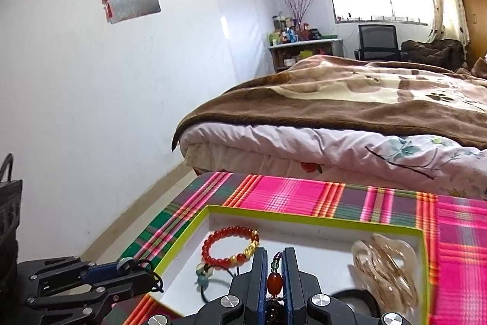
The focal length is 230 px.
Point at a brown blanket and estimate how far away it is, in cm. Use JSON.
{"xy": [335, 99], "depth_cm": 81.3}
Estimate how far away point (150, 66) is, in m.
1.161
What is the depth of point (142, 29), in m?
1.013
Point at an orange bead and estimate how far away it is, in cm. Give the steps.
Location: (274, 280)
Endpoints: (274, 272), (274, 296)
Span in pixels = 296 - 272 = 24 px
Real span ≈ 1.2 cm
Depth = focal length × real span / span in pixels = 230 × 1.2 / 24 = 11.5 cm
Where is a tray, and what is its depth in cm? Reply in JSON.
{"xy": [322, 242], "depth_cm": 26.5}
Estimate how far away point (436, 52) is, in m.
1.474
